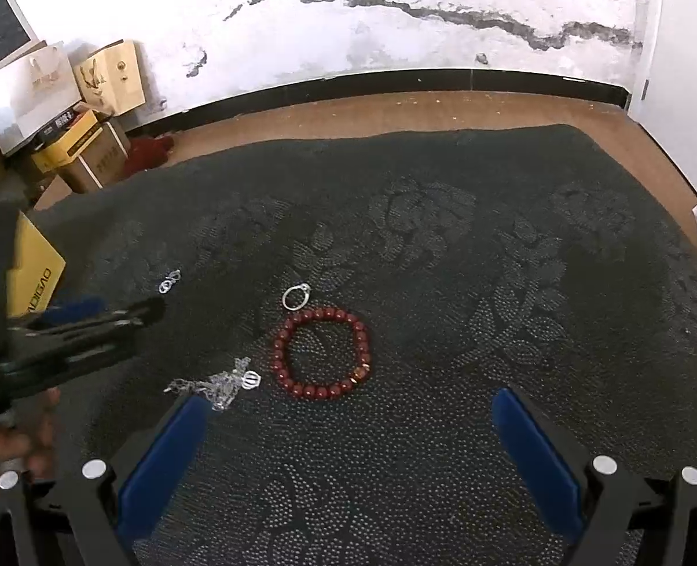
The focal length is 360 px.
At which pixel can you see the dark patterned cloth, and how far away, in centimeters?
(466,262), 25.0 centimeters

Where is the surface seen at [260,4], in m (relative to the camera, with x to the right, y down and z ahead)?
(-0.348, -1.104, 1.058)

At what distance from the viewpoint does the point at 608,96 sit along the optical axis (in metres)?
1.166

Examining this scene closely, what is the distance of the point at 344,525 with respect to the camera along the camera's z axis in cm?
15.9

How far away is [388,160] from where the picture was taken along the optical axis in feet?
1.107

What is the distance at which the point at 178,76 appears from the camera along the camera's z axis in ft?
4.244

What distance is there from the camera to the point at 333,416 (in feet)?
0.653

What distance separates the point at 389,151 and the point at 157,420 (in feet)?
1.052

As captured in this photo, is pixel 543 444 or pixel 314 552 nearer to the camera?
pixel 543 444

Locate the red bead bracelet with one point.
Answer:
(322,353)

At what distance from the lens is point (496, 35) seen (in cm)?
109.4

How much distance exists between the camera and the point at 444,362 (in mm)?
208

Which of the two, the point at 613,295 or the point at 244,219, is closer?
the point at 613,295

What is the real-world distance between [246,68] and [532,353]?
1.569 meters

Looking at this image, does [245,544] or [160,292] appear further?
[160,292]

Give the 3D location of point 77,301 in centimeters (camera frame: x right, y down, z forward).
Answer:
(-28.7, 1.7, 29.6)

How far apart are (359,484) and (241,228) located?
0.764 feet

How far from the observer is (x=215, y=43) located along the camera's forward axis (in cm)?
118.3

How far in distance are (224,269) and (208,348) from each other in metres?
0.072
